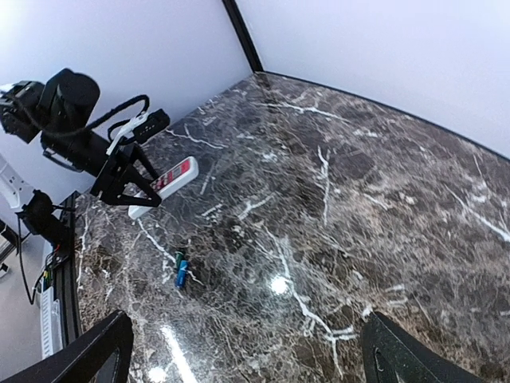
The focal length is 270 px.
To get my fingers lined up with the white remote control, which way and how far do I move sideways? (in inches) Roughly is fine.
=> 4 inches to the left
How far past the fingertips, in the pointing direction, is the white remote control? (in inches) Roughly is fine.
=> about 12 inches
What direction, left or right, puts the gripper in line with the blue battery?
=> left
